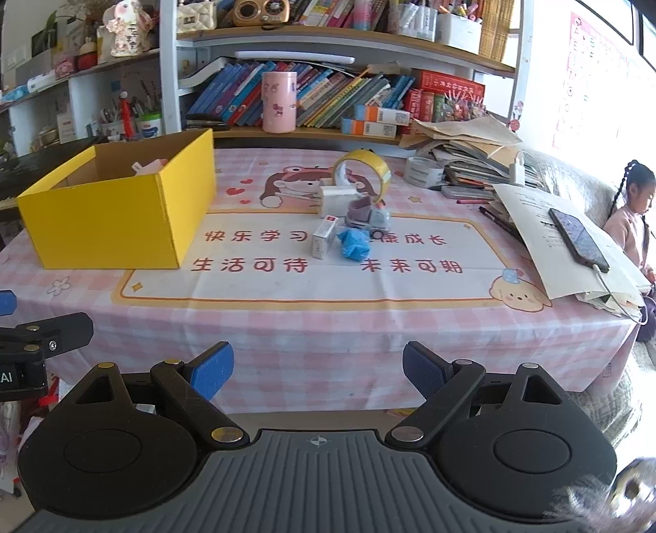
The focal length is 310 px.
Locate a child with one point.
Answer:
(632, 213)

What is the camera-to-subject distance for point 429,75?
0.689 meters

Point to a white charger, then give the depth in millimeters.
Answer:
[336, 199], 420 millimeters

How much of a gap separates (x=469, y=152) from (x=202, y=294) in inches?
23.40

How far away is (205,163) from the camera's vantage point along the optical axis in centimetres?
41.0

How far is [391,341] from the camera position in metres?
0.283

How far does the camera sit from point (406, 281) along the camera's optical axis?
33.5 cm

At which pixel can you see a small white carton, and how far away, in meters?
(323, 238), 0.342 meters

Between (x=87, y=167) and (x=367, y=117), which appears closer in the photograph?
(x=87, y=167)

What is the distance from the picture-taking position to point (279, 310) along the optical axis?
28.9 centimetres

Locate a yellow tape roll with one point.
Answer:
(363, 170)

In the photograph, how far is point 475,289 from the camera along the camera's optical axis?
1.084 ft

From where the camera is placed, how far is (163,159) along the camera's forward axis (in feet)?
1.321

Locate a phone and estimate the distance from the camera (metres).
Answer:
[578, 238], 0.350 metres

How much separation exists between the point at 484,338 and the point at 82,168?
2.047 feet

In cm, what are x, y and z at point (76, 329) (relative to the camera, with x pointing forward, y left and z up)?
(11.7, 12.1, -2.8)

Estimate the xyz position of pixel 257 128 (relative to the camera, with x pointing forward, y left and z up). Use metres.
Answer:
(0.743, 0.158, 0.386)

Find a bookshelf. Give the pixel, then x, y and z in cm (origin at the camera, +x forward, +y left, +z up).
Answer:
[328, 131], at (75.1, -3.0, 37.5)

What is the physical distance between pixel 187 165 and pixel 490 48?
2.750 ft

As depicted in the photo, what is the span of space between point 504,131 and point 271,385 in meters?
0.748

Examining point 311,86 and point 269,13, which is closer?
point 269,13

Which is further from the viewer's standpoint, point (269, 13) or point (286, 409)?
point (269, 13)

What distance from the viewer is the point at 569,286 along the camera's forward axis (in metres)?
0.300
